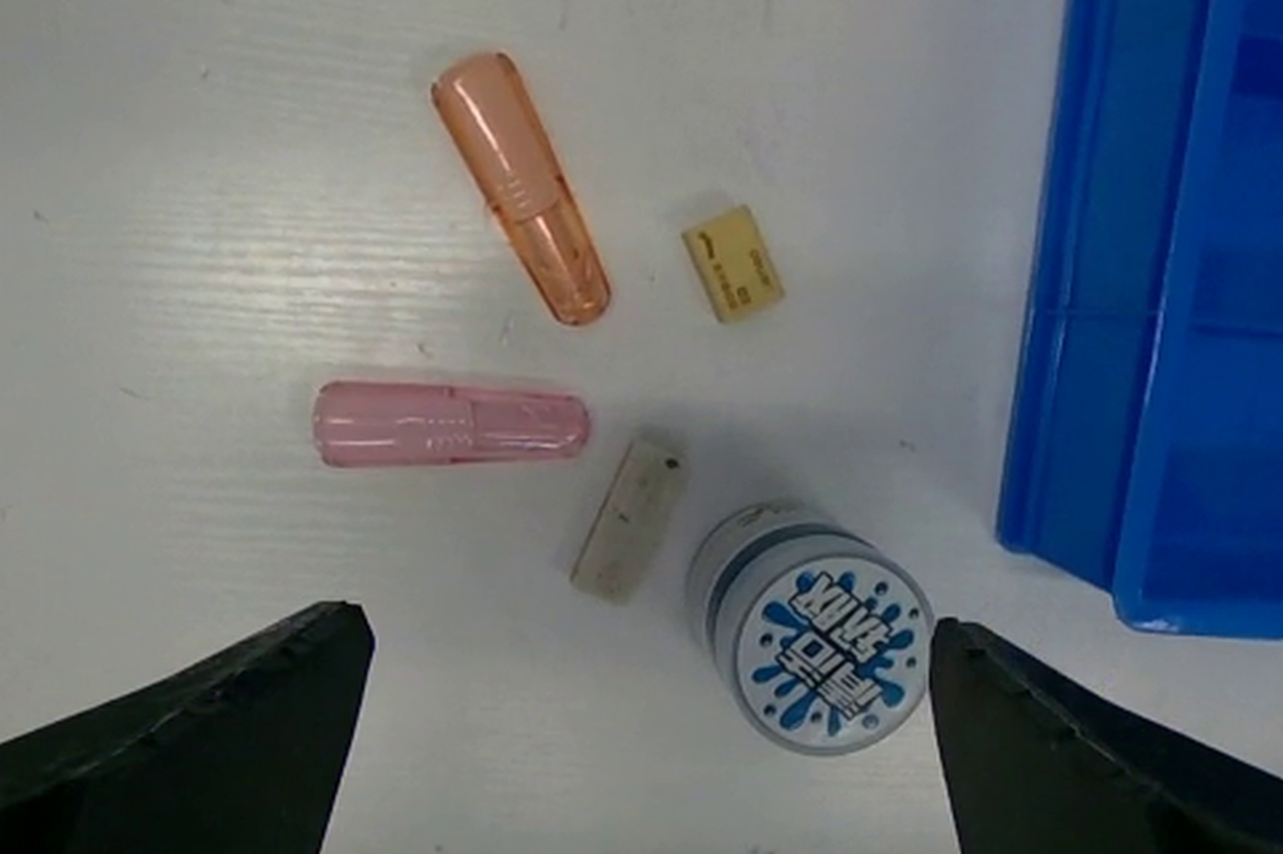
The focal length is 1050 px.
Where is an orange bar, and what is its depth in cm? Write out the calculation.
Position in the image: (480, 97)
Edges: (463, 60), (593, 319)
Size in the image = sqrt((593 - 463)^2 + (319 - 60)^2) = 290 px
True size ≈ 8.5 cm
Depth = focal length * true size / size in the image = 1050 * 8.5 / 290 = 30.8 cm
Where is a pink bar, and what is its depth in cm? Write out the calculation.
Position in the image: (368, 427)
Edges: (315, 424), (586, 424)
Size in the image = 586 - 315 = 271 px
True size ≈ 8.4 cm
Depth = focal length * true size / size in the image = 1050 * 8.4 / 271 = 32.5 cm
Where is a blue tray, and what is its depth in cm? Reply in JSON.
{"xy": [1273, 434], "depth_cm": 38.8}
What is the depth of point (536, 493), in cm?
34.9
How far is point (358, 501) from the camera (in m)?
0.339
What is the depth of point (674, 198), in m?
0.338
